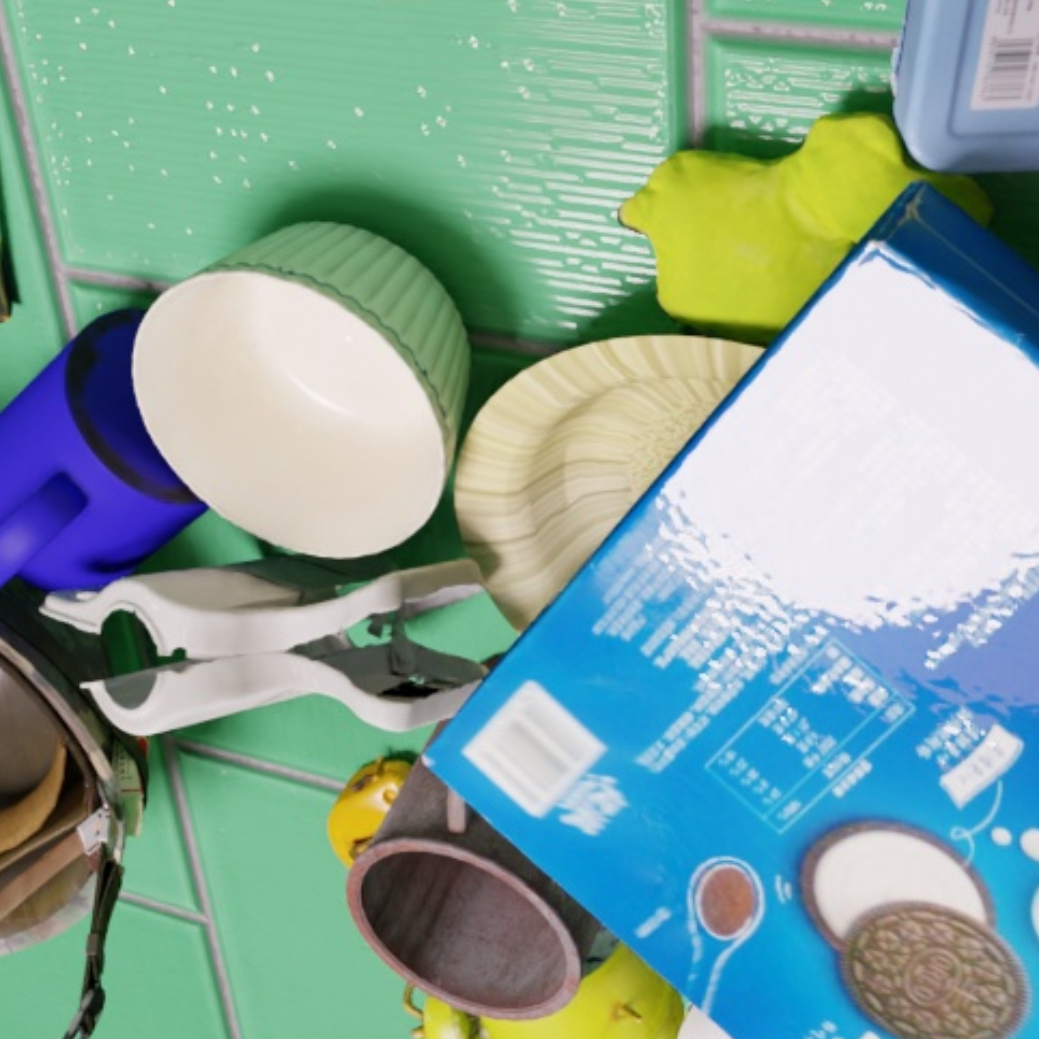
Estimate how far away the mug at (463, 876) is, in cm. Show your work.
Opposite edges: (373, 832), (565, 1005)
True size: about 9.5 cm
Size in the image = sqrt((565 - 373)^2 + (1005 - 832)^2) = 258 px
Focal length: about 1970 px
Depth = focal length * true size / size in the image = 1970 * 9.5 / 258 = 72.5 cm
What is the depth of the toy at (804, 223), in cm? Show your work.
Opposite edges: (692, 327), (969, 178)
True size: about 9.2 cm
Size in the image = sqrt((969 - 692)^2 + (327 - 178)^2) = 315 px
Depth = focal length * true size / size in the image = 1970 * 9.2 / 315 = 57.5 cm
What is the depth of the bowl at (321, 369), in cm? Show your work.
Opposite edges: (132, 388), (468, 388)
True size: about 11.4 cm
Size in the image = 468 - 132 = 336 px
Depth = focal length * true size / size in the image = 1970 * 11.4 / 336 = 66.8 cm
